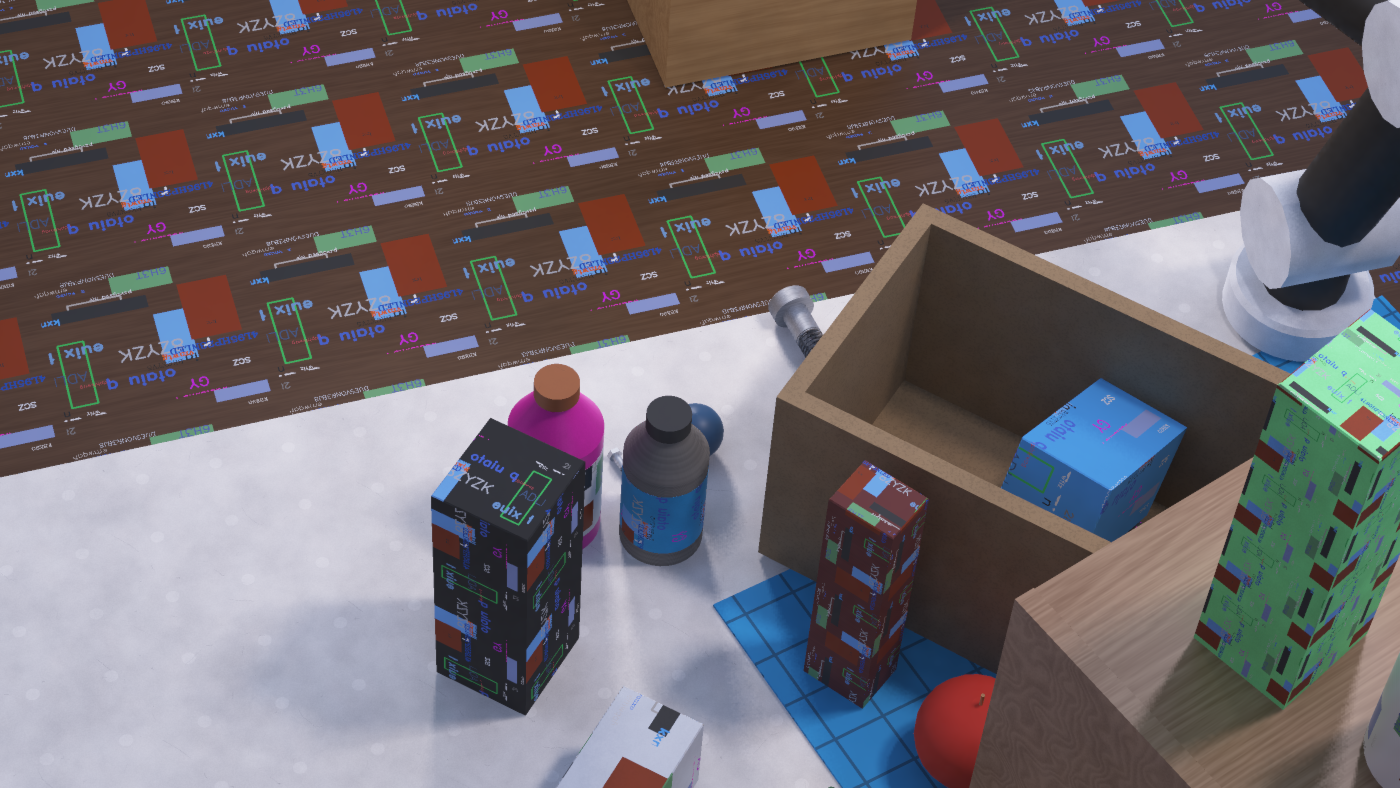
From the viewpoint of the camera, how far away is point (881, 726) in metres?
1.891

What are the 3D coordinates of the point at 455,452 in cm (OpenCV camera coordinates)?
(-17.1, 4.1, 201.6)

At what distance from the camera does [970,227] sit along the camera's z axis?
1.941 m

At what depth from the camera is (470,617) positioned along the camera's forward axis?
1.829m

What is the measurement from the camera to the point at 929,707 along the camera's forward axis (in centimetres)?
183.4

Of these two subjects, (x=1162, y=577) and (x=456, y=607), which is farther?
(x=456, y=607)

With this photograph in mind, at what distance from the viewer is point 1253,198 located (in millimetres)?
2061

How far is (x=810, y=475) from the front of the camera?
187.9cm

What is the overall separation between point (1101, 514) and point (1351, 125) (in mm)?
320

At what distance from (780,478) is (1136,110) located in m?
1.362

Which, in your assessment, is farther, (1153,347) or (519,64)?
(519,64)

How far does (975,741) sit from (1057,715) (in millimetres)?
260

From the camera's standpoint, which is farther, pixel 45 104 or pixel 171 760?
pixel 45 104

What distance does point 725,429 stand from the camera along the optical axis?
2.041 metres

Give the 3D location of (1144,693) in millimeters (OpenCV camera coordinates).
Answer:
(232, 156, 1505)

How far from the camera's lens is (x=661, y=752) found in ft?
5.881

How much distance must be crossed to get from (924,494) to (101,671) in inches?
21.62
